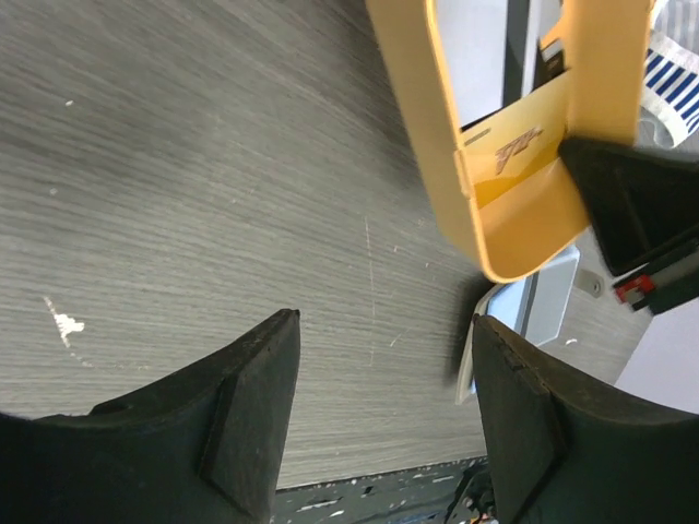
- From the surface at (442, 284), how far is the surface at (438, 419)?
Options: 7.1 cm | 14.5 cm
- 14.5 cm
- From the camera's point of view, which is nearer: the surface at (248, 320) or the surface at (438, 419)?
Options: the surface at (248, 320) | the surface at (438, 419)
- the surface at (248, 320)
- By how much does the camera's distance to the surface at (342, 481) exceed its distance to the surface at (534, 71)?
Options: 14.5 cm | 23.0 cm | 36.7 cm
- 14.5 cm
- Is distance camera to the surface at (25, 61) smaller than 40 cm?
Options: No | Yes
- Yes
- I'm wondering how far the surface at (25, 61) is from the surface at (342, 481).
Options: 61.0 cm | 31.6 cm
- 31.6 cm
